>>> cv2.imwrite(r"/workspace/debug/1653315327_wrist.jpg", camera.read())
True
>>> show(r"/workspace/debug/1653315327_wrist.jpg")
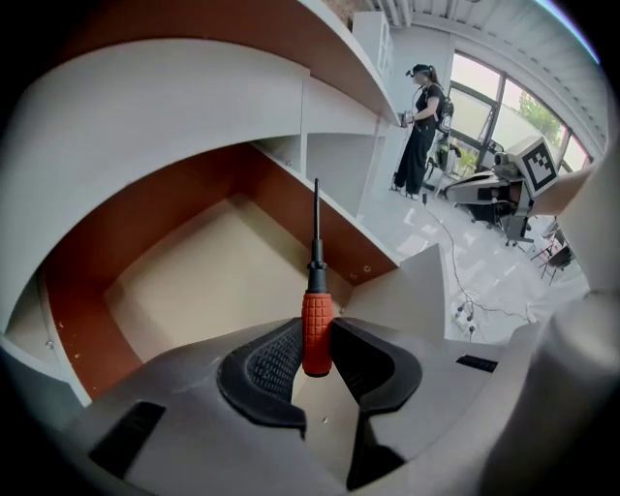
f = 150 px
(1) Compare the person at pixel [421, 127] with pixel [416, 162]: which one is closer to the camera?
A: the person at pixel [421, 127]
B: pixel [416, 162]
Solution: A
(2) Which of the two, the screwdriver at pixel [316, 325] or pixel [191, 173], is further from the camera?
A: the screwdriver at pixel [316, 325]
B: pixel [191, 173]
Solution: B
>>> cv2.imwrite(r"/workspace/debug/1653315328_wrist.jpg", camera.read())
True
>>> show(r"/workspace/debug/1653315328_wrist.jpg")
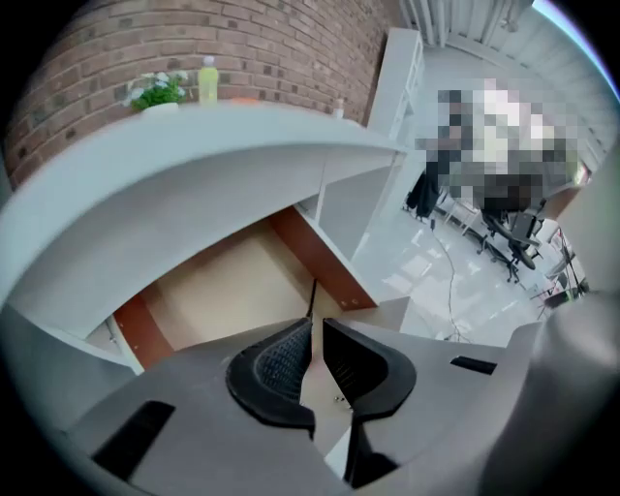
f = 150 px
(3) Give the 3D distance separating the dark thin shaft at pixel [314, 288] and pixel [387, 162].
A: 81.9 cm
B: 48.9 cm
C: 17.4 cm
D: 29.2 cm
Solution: B
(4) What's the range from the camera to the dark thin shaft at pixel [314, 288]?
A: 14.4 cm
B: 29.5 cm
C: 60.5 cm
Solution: B
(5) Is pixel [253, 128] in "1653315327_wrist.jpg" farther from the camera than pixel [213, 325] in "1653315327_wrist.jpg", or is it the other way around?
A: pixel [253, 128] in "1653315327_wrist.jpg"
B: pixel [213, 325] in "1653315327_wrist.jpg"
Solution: B
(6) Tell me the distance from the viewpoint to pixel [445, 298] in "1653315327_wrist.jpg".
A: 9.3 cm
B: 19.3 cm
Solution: A
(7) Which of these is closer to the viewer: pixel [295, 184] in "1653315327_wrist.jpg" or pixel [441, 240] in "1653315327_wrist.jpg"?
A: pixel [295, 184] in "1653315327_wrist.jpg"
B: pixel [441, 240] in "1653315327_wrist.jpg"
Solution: A
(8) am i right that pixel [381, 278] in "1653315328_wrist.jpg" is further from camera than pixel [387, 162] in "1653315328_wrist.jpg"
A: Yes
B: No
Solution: A
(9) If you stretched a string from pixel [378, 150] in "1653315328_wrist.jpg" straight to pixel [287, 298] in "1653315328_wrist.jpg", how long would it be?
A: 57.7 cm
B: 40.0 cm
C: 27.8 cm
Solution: B
